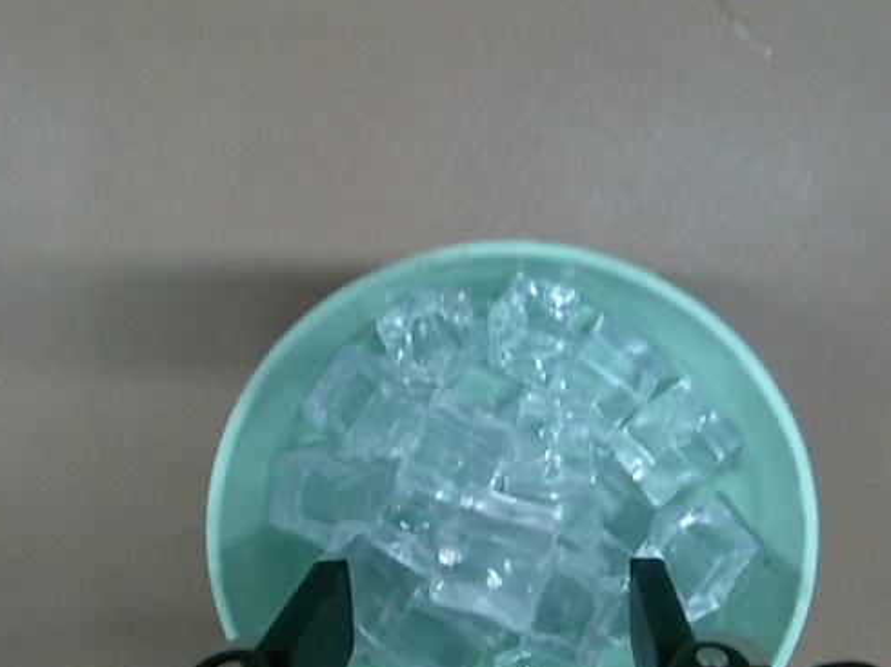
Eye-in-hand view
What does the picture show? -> A gripper's two black fingers are over a pale green bowl full of clear cubes that look like ice, seen from above on a plain brownish surface.
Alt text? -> A round green bowl filled with clear ice-like cubes on a brownish surface.
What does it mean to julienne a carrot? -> Cut it into thin matchstick strips.
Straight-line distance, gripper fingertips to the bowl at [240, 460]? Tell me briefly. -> Distance is 2.5in.
